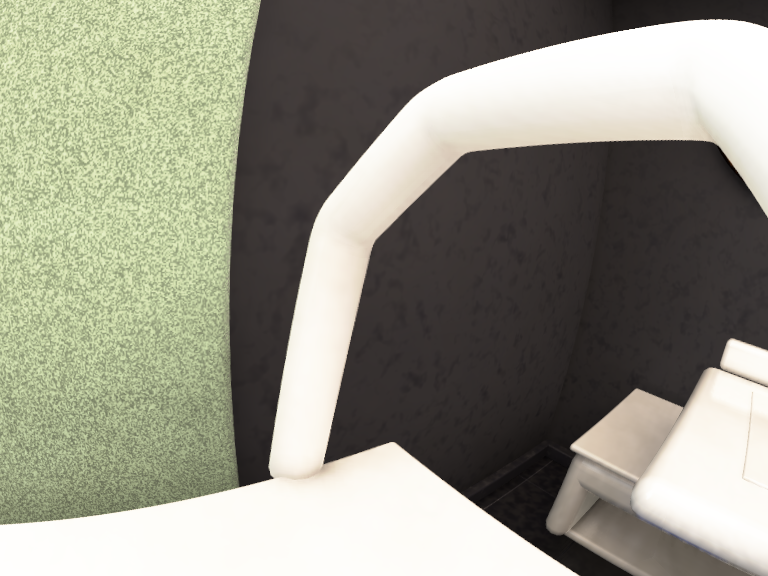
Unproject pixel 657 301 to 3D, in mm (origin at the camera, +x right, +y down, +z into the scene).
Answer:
(1199, 59, 1463)

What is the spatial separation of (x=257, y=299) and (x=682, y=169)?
1705 millimetres

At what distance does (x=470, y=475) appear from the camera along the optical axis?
1520mm

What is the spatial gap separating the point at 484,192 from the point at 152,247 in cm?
89.2

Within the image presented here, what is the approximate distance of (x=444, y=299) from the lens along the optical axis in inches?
44.01

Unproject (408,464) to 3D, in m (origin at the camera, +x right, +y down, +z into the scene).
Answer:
(0.033, 0.241, 0.507)

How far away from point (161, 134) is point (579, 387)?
6.488ft

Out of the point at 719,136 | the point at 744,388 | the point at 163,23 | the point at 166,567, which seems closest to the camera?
the point at 719,136

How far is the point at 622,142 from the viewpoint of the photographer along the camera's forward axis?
152.6 cm

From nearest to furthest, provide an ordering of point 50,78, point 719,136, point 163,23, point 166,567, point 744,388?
1. point 719,136
2. point 166,567
3. point 50,78
4. point 163,23
5. point 744,388

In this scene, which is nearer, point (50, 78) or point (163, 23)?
point (50, 78)

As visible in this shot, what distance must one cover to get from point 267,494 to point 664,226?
5.765ft

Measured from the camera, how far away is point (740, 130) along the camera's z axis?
8.9 cm

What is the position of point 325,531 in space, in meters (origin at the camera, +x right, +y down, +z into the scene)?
(-0.063, 0.262, 0.371)

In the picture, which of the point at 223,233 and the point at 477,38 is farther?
the point at 477,38

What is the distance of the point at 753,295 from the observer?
3.624 ft

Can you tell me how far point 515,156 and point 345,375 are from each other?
2.736ft

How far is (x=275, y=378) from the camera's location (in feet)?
2.78

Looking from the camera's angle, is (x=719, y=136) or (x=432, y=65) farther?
(x=432, y=65)

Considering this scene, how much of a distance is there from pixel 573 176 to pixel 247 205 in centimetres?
126.9

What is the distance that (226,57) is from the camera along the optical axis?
51.4 centimetres

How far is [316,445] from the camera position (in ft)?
1.48

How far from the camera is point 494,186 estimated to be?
113.2cm
